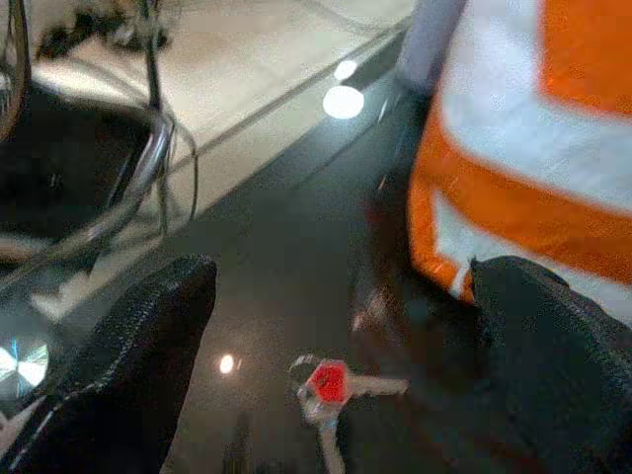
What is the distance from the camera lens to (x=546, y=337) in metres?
0.074

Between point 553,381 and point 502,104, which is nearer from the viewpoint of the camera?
point 553,381

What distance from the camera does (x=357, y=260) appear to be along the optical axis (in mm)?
250

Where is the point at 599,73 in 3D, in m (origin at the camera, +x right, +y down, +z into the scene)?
(0.090, -0.052, 0.126)

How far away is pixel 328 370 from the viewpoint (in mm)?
204

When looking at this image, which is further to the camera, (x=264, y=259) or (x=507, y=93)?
(x=264, y=259)

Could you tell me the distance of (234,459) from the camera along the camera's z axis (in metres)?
0.185

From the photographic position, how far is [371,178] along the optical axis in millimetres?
286

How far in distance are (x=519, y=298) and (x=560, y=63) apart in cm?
9.5

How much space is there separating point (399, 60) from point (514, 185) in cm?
19.8

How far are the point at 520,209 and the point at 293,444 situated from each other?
0.150 metres

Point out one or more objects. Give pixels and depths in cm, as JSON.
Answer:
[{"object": "orange-and-white bag", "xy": [533, 148], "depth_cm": 15.1}]

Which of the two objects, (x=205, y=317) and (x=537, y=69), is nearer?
(x=205, y=317)

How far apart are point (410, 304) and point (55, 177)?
0.454 meters

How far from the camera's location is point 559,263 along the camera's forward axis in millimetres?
167

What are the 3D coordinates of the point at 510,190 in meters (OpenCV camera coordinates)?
(0.081, -0.019, 0.166)

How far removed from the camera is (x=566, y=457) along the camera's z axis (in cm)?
6.7

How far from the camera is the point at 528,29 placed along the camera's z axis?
5.47 inches
